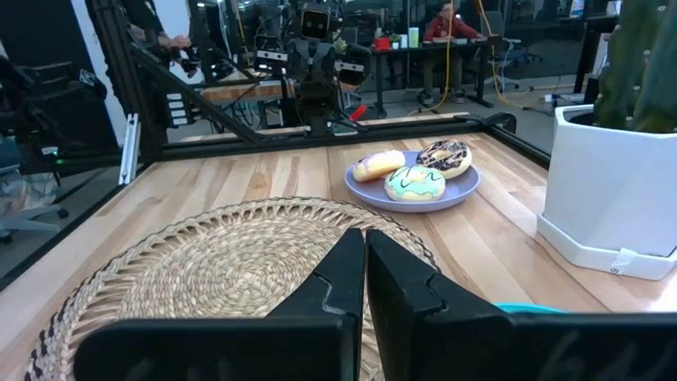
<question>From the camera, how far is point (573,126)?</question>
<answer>It's 310 millimetres away.</answer>
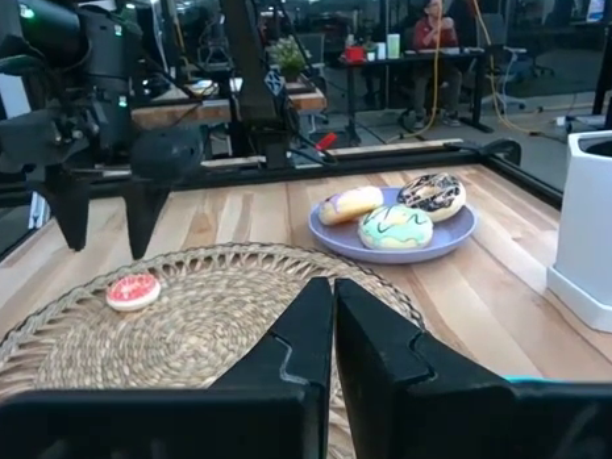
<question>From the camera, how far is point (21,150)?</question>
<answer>It's 314 millimetres away.</answer>
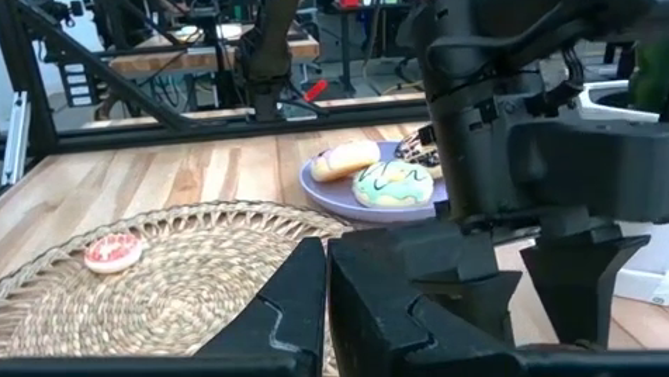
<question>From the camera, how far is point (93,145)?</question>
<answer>It's 711 millimetres away.</answer>
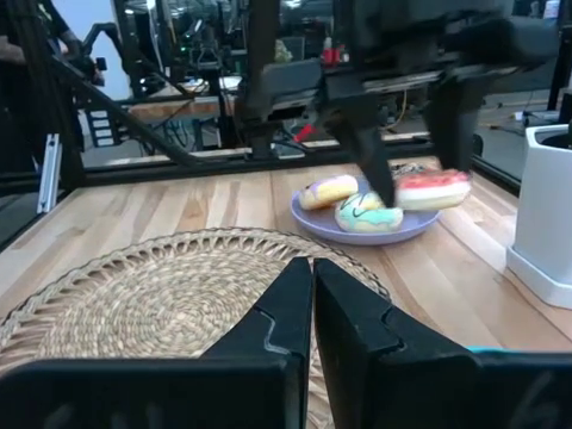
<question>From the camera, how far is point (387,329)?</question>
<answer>It's 67 millimetres away.</answer>
